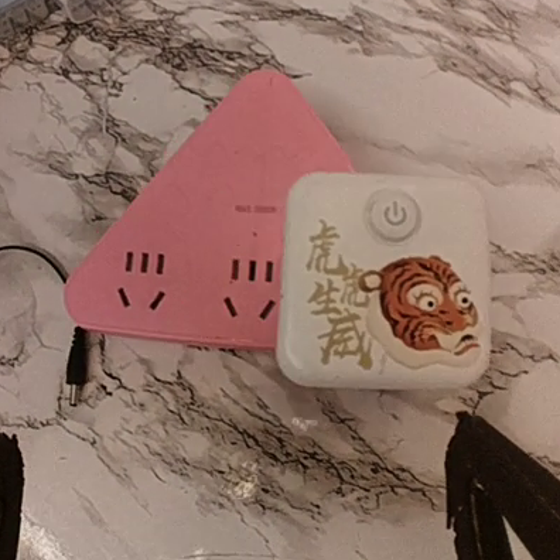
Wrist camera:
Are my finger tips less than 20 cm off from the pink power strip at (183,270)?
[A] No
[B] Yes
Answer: [B] Yes
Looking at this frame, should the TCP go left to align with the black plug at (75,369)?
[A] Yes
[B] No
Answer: [A] Yes
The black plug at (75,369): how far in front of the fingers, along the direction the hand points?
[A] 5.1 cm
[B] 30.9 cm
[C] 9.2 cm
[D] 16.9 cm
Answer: [C] 9.2 cm
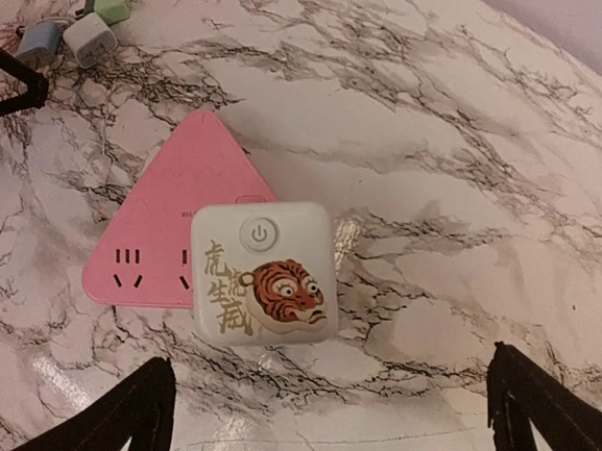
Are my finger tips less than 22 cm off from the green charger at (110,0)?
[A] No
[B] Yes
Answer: [A] No
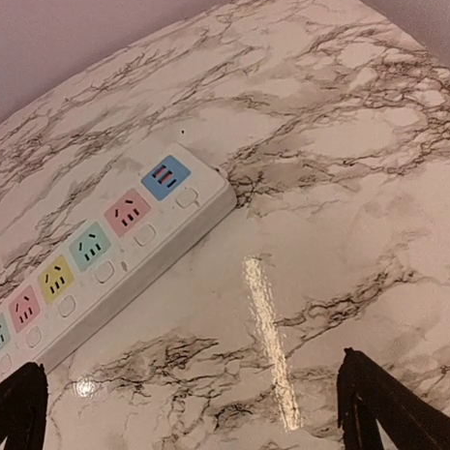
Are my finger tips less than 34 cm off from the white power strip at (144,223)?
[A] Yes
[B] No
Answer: [A] Yes
